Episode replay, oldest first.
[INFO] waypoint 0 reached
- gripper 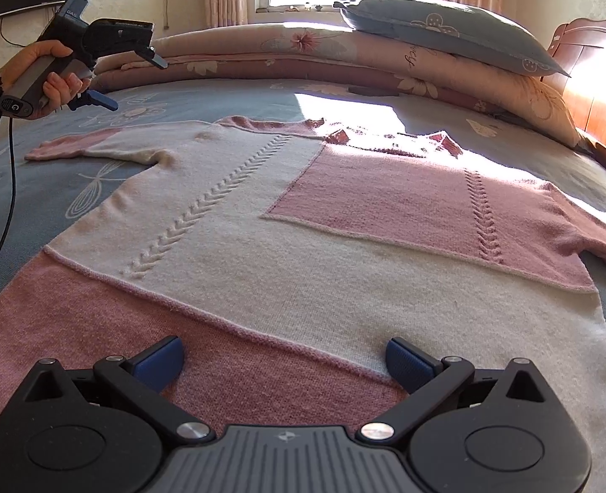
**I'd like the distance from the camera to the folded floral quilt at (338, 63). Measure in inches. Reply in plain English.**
The estimated depth of the folded floral quilt at (338, 63) from the camera is 34 inches.

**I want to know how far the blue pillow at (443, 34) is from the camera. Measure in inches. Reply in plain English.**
Measured from the camera, the blue pillow at (443, 34) is 27 inches away.

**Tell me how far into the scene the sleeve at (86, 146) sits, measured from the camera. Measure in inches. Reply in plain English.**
In camera coordinates, the sleeve at (86, 146) has a depth of 15 inches.

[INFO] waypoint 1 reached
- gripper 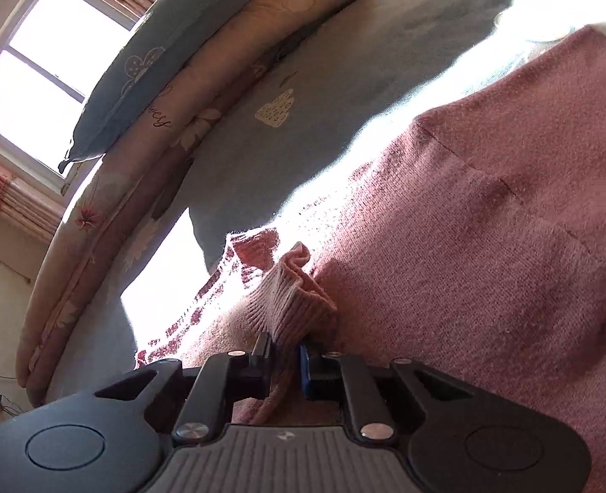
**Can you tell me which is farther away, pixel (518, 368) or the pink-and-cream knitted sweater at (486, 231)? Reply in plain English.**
Comparing pixel (518, 368) with the pink-and-cream knitted sweater at (486, 231), the object at greater depth is the pink-and-cream knitted sweater at (486, 231).

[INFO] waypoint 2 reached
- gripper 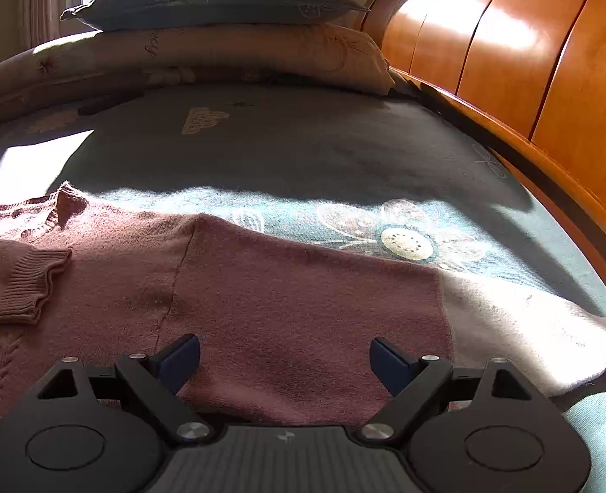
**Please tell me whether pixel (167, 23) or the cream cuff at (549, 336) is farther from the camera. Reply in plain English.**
Comparing the cream cuff at (549, 336) and pixel (167, 23), the more distant object is pixel (167, 23).

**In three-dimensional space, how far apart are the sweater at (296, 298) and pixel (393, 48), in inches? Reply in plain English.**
The direct distance between the sweater at (296, 298) and pixel (393, 48) works out to 41 inches.

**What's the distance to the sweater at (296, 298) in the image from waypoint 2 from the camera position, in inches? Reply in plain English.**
The sweater at (296, 298) in the image from waypoint 2 has a depth from the camera of 8 inches.

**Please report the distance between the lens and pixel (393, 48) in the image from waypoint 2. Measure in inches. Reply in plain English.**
Pixel (393, 48) in the image from waypoint 2 is at a depth of 35 inches.

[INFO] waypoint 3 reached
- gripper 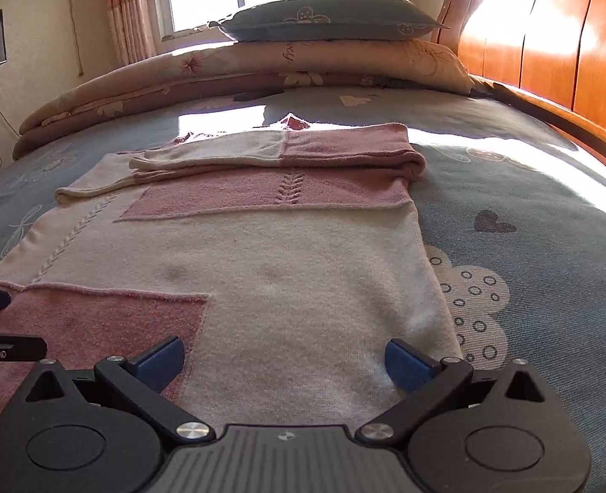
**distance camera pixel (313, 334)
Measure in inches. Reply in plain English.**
The estimated depth of pixel (313, 334) from the camera is 6 inches.

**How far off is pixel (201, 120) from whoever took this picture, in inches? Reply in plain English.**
From the viewpoint of this photo, pixel (201, 120) is 25 inches away.

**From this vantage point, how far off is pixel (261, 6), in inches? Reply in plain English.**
The picture puts pixel (261, 6) at a depth of 31 inches.

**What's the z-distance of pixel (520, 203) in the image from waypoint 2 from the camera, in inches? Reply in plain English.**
Pixel (520, 203) in the image from waypoint 2 sits 15 inches from the camera.

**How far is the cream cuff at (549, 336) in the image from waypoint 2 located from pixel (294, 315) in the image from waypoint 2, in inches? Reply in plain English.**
The distance of the cream cuff at (549, 336) in the image from waypoint 2 from pixel (294, 315) in the image from waypoint 2 is about 8 inches.

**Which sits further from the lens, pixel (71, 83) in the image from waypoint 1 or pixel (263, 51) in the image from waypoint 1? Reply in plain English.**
For pixel (263, 51) in the image from waypoint 1 versus pixel (71, 83) in the image from waypoint 1, the deeper object is pixel (71, 83) in the image from waypoint 1.

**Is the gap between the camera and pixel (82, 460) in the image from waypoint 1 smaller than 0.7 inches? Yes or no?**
no

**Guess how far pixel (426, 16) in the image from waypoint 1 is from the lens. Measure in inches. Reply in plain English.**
From the lens, pixel (426, 16) in the image from waypoint 1 is about 12 inches away.

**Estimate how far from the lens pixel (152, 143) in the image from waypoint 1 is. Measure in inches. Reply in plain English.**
Pixel (152, 143) in the image from waypoint 1 has a depth from the camera of 26 inches.

